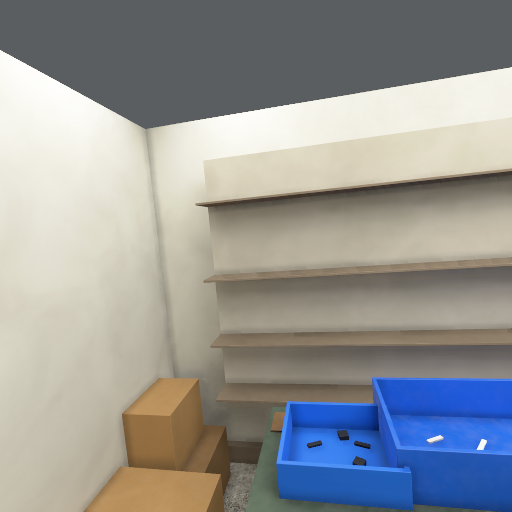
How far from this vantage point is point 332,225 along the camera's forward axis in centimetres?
163.4

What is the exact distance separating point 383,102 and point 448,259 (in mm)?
923

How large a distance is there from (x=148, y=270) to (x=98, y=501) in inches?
44.94

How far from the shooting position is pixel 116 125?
172.2 cm

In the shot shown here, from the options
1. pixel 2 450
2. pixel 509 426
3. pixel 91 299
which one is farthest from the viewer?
pixel 91 299

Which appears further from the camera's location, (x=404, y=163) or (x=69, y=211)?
(x=404, y=163)

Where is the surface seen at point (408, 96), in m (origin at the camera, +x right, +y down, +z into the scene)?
(0.834, -0.872, 1.699)

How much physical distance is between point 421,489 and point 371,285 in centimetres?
93.5

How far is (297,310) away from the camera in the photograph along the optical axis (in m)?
1.718

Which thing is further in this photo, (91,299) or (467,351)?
(467,351)

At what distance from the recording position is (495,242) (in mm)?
1494

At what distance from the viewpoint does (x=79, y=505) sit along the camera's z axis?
1297 mm

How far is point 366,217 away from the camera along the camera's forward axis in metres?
1.597

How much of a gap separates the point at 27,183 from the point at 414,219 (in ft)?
5.570

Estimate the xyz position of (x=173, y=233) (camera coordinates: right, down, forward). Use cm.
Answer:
(-54.5, -14.9, 205.2)

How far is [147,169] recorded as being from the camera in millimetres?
2009

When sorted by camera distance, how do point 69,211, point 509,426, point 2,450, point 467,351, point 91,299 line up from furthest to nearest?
point 467,351 > point 91,299 > point 69,211 > point 509,426 > point 2,450

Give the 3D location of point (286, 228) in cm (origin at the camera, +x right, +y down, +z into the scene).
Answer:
(16.5, -14.9, 168.3)

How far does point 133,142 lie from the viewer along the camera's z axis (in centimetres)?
187.3

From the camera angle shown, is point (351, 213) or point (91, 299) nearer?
point (91, 299)

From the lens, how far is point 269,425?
4.063 feet

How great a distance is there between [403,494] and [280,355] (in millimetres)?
972

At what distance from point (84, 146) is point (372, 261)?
5.005 ft
